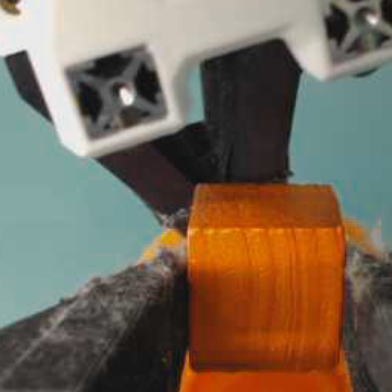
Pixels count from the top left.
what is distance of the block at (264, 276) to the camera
About 5.6 in.
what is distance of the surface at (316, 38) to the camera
About 4.1 in.
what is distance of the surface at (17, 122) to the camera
About 17.2 in.
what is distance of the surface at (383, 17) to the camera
About 4.1 in.
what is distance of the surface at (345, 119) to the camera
About 14.7 in.
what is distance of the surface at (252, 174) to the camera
About 7.0 in.
